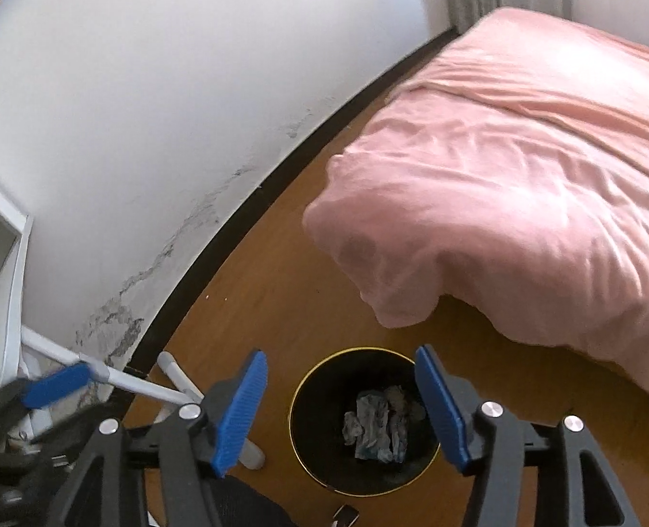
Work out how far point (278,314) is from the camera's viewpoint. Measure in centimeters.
Roughly 82.4 centimeters.
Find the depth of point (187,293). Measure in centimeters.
Approximately 92.6 centimeters.
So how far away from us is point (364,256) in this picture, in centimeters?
39.1 centimeters from the camera.
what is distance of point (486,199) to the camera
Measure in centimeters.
29.3 centimeters from the camera.
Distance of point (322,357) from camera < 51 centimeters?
no
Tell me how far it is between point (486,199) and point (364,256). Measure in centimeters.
It's about 17.4 centimeters.
